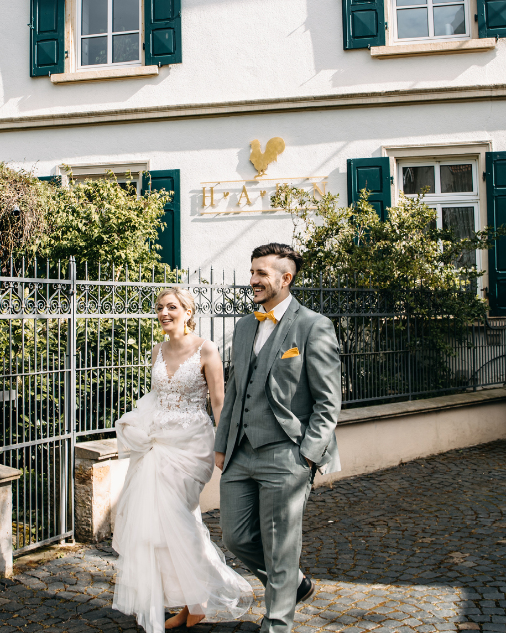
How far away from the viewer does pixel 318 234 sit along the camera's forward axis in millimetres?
8746

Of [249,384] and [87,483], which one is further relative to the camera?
[87,483]

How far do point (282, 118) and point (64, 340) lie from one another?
5.74m

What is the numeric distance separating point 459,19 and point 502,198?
262 centimetres

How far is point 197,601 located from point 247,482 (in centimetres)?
71

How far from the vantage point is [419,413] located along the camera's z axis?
775 centimetres

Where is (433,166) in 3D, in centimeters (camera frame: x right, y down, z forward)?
(248, -206, 1013)

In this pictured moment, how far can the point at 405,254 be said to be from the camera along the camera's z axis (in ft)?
26.5

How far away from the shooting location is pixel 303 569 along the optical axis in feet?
15.5

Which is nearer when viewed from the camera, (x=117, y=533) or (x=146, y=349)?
(x=117, y=533)

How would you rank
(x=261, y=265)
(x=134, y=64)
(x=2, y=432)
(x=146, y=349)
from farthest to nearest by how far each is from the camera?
(x=134, y=64)
(x=146, y=349)
(x=2, y=432)
(x=261, y=265)

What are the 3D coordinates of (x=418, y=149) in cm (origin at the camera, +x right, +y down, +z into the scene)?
(223, -226, 993)

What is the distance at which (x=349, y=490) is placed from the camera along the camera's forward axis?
673 cm

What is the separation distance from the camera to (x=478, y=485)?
661 cm

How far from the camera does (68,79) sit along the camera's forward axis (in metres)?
10.7

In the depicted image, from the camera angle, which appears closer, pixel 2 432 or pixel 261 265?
pixel 261 265

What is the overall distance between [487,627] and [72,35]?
1000 centimetres

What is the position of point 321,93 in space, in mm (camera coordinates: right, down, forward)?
(928, -3047, 10038)

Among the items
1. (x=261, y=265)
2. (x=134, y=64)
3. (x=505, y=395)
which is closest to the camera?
(x=261, y=265)

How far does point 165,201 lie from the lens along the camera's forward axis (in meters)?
9.36

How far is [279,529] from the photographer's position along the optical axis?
3.38m

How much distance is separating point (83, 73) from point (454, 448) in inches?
286

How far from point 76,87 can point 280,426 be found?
879 centimetres
